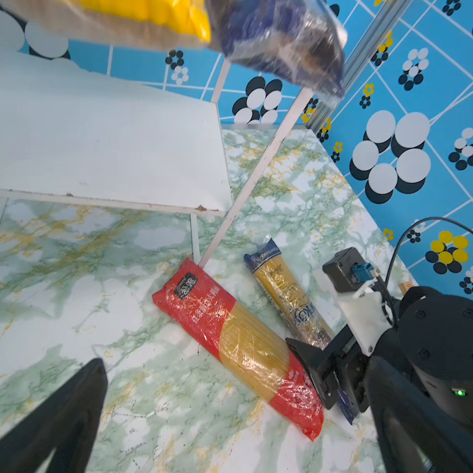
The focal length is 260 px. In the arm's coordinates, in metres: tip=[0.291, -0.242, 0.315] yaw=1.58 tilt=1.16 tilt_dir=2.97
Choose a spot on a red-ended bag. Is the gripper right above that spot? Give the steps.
Red-ended bag: at (246, 345)
Going straight down, the gripper lands at: (139, 418)
Offset right in the image ≈ 0.127 m
Offset up in the image ≈ 0.078 m
Image right, in the arm's axes = (cos(yaw), sin(yaw)) = (cos(1.58), sin(1.58)) = (-0.009, 1.000)
Image up, in the arm's axes = (-sin(yaw), cos(yaw)) = (-1.000, -0.009)
Move = offset right × image right + offset up × image up = 0.127 × (-0.009, 1.000) + 0.078 × (-1.000, -0.009) = (-0.079, 0.126) m
Target = tip + move = (0.291, -0.242) + (-0.079, 0.126) = (0.212, -0.116) m
Length of the move = √((-0.079)² + 0.126²) = 0.149 m
Lined up (within 0.02 m)? 0.149 ≥ 0.02, so no
